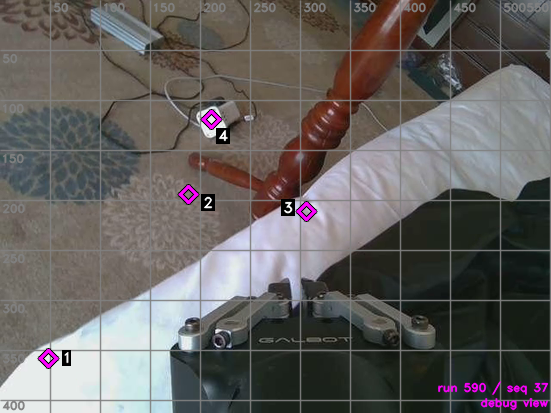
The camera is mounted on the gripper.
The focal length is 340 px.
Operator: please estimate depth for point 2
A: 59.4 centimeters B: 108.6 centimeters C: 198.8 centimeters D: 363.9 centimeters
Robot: B
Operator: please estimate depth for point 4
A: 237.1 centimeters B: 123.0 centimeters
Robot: B
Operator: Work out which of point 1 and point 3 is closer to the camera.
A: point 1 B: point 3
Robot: A
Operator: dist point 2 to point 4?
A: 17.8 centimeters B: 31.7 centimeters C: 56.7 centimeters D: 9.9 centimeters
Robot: B
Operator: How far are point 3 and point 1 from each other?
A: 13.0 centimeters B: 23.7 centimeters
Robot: B
